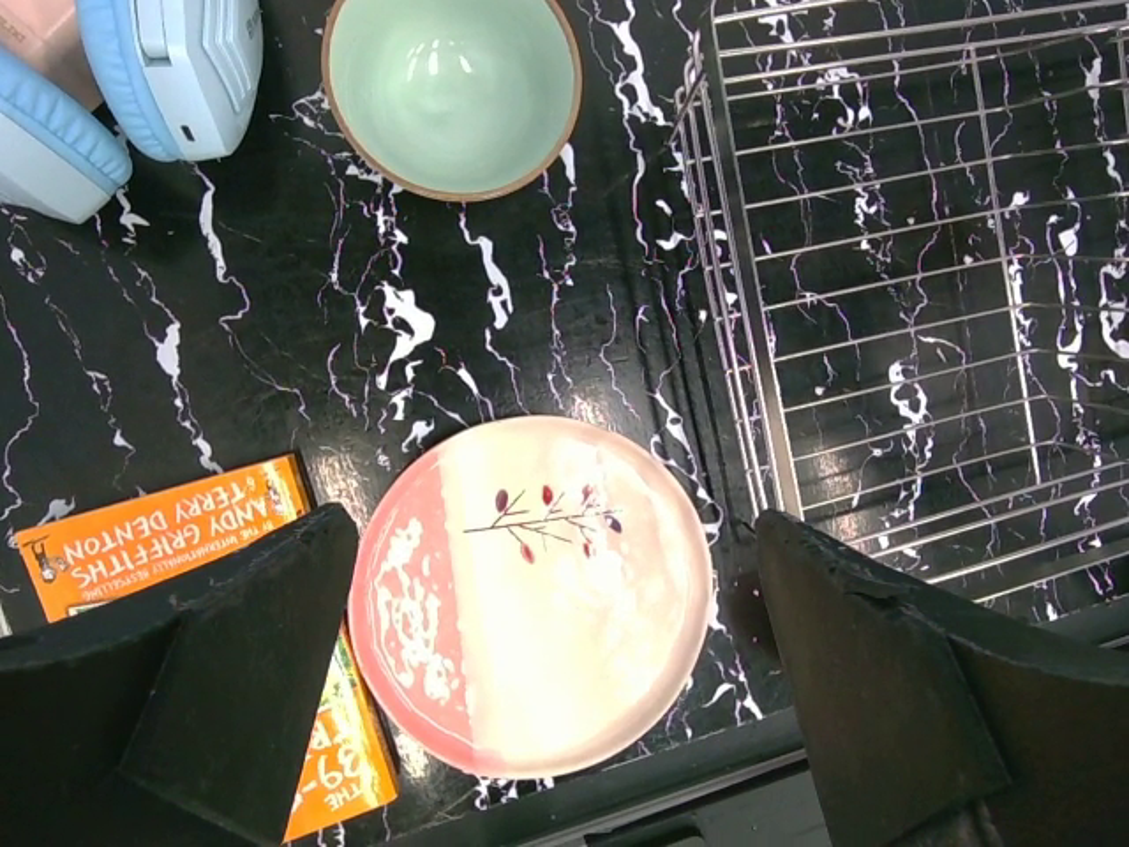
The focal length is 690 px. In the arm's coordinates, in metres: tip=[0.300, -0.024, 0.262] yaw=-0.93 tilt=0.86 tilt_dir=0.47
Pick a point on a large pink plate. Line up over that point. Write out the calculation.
Large pink plate: at (531, 600)
Where the gripper would land: (481, 455)
Gap right in the image ≈ 0.029 m
Gap up in the image ≈ -0.084 m
Image right, in the arm's axes = (cos(yaw), sin(yaw)) = (cos(-0.93), sin(-0.93)) = (0.598, -0.802)
Image up, in the arm's axes = (-sin(yaw), cos(yaw)) = (0.802, 0.598)
Move = gap right × image right + gap up × image up = 0.029 × (0.598, -0.802) + (-0.084) × (0.802, 0.598) = (-0.050, -0.073) m
Goal = tip + move = (0.300, -0.024) + (-0.050, -0.073) = (0.250, -0.097) m
Distance to move = √((-0.050)² + (-0.073)²) = 0.088 m
Already lined up (within 0.02 m)? 0.088 ≥ 0.02, so no
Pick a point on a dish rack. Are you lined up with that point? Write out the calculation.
Dish rack: at (907, 168)
Where the gripper would land: (481, 455)
Gap right in the image ≈ 0.269 m
Gap up in the image ≈ 0.184 m
Image right, in the arm's axes = (cos(yaw), sin(yaw)) = (cos(-0.93), sin(-0.93)) = (0.598, -0.802)
Image up, in the arm's axes = (-sin(yaw), cos(yaw)) = (0.802, 0.598)
Move = gap right × image right + gap up × image up = 0.269 × (0.598, -0.802) + 0.184 × (0.802, 0.598) = (0.308, -0.106) m
Goal = tip + move = (0.300, -0.024) + (0.308, -0.106) = (0.608, -0.130) m
Distance to move = √(0.308² + (-0.106)²) = 0.326 m
Lined up (within 0.02 m)? 0.326 ≥ 0.02, so no
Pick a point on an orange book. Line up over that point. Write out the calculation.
Orange book: at (89, 560)
Where the gripper would land: (481, 455)
Gap right in the image ≈ -0.193 m
Gap up in the image ≈ -0.050 m
Image right, in the arm's axes = (cos(yaw), sin(yaw)) = (cos(-0.93), sin(-0.93)) = (0.598, -0.802)
Image up, in the arm's axes = (-sin(yaw), cos(yaw)) = (0.802, 0.598)
Move = gap right × image right + gap up × image up = -0.193 × (0.598, -0.802) + (-0.050) × (0.802, 0.598) = (-0.156, 0.125) m
Goal = tip + move = (0.300, -0.024) + (-0.156, 0.125) = (0.144, 0.101) m
Distance to move = √((-0.156)² + 0.125²) = 0.200 m
Already lined up (within 0.02 m)? 0.200 ≥ 0.02, so no
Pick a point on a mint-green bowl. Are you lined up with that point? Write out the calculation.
Mint-green bowl: at (452, 92)
Where the gripper would land: (481, 455)
Gap right in the image ≈ -0.019 m
Gap up in the image ≈ 0.189 m
Image right, in the arm's axes = (cos(yaw), sin(yaw)) = (cos(-0.93), sin(-0.93)) = (0.598, -0.802)
Image up, in the arm's axes = (-sin(yaw), cos(yaw)) = (0.802, 0.598)
Move = gap right × image right + gap up × image up = -0.019 × (0.598, -0.802) + 0.189 × (0.802, 0.598) = (0.140, 0.128) m
Goal = tip + move = (0.300, -0.024) + (0.140, 0.128) = (0.440, 0.104) m
Distance to move = √(0.140² + 0.128²) = 0.190 m
Lined up (within 0.02 m)? 0.190 ≥ 0.02, so no
